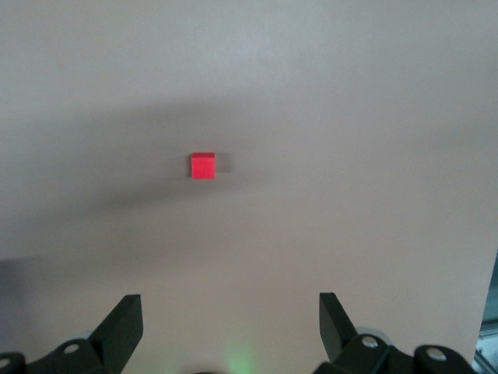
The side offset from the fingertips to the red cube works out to 2.4 inches to the left.
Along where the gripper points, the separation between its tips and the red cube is 12.6 inches.
